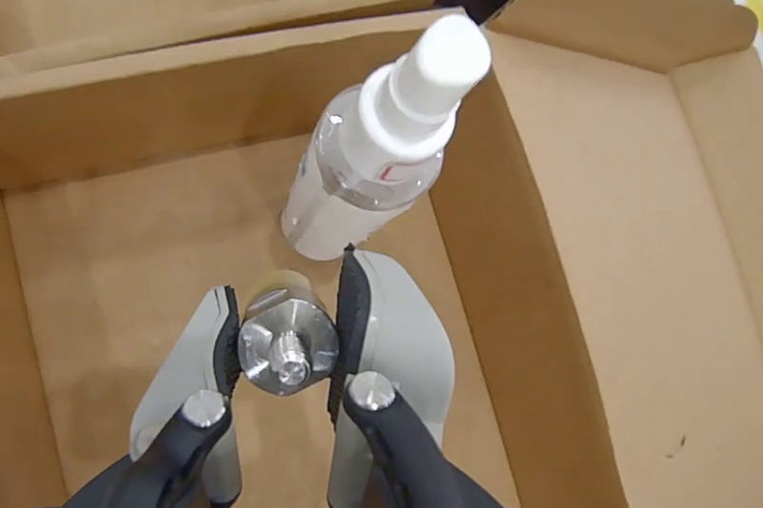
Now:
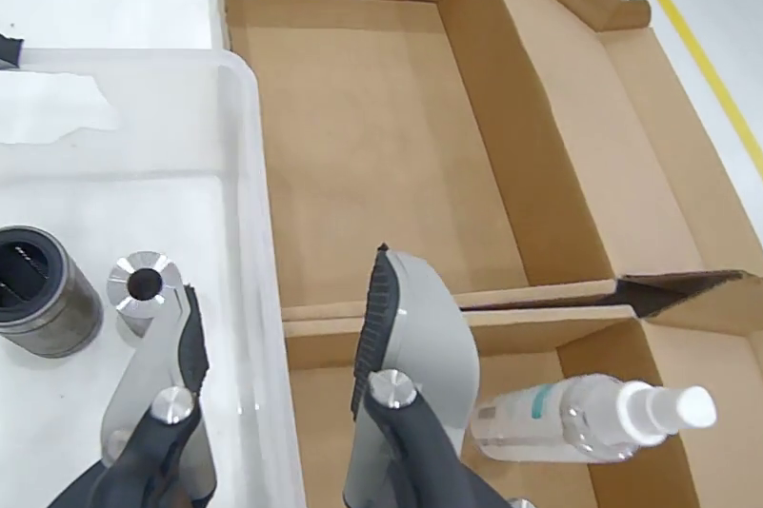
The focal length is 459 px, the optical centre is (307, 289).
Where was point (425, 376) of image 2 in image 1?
moved
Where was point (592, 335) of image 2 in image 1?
hidden
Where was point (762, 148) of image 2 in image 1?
out of view
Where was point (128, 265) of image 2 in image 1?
out of view
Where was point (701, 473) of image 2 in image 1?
[571, 228]
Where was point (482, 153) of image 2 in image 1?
out of view
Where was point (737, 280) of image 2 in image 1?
out of view
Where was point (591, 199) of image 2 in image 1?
out of view
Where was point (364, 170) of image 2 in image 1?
out of view
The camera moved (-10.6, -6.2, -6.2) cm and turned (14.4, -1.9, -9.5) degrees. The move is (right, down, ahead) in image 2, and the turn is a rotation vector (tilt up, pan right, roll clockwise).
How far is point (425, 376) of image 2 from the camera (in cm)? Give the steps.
Match in image 1: it moved, so can't triangulate
Depth by eye ≈ 10.0 cm
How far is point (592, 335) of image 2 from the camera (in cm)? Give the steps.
Match in image 1: hidden, so can't triangulate
Depth by eye ≈ 28.8 cm
